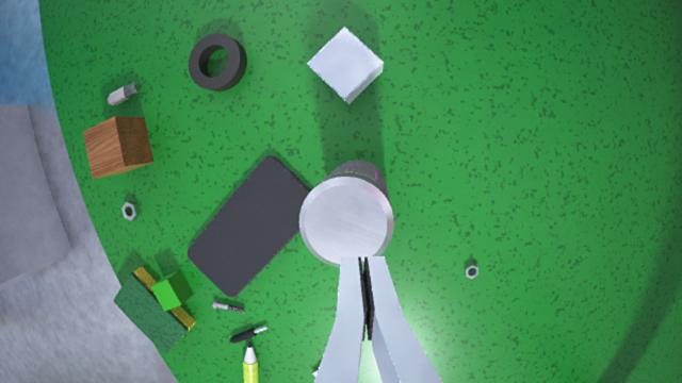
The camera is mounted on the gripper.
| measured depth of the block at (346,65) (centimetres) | 25.9 |
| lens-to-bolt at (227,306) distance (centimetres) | 34.6 |
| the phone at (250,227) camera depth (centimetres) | 32.6 |
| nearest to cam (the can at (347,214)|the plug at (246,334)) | can |
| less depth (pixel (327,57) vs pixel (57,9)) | pixel (327,57) |
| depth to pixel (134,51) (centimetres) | 31.7 |
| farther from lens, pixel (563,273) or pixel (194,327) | pixel (194,327) |
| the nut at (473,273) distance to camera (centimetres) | 31.7 |
